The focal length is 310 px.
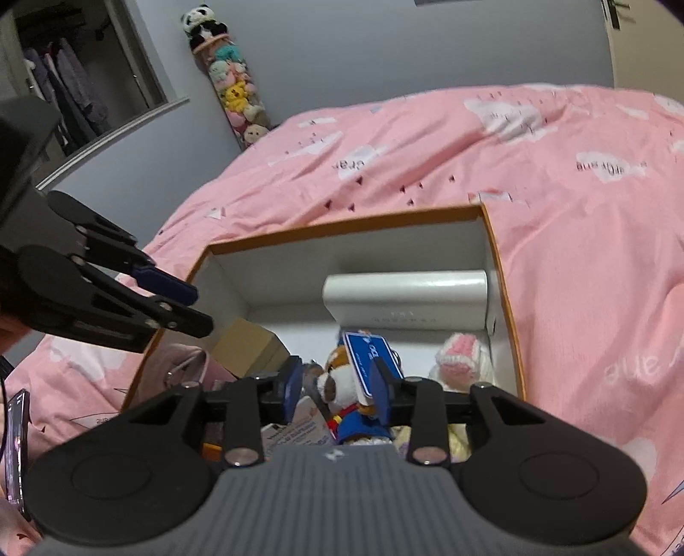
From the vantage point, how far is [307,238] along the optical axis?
0.314 metres

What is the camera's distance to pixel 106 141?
1.197 m

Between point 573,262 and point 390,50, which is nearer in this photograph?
point 573,262

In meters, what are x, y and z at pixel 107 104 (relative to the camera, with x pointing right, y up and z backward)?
(-1.741, 1.396, -1.671)

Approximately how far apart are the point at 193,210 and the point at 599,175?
2.851 feet

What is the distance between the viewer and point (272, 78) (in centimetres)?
184.6

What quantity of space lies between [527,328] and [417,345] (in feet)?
0.360

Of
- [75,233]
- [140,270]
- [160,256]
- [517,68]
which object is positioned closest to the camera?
[75,233]

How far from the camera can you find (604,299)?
199 mm

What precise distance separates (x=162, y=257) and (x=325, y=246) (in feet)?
1.154

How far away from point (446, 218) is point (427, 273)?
0.055 metres

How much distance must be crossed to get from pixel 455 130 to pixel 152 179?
1.596 meters

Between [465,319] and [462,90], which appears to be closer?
[465,319]

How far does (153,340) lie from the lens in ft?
0.882

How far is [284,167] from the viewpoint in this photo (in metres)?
0.712

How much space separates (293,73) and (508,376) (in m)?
2.227

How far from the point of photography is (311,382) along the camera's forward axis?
25.2cm

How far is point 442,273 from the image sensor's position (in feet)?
0.930

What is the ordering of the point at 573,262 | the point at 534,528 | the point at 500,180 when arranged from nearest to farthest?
the point at 534,528, the point at 573,262, the point at 500,180

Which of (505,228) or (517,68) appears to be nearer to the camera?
(505,228)

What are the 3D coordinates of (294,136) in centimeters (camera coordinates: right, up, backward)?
(-14.2, 51.2, -100.2)

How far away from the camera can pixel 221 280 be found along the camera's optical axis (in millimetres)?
369

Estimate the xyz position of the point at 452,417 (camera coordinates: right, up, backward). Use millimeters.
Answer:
(35, -39, -87)
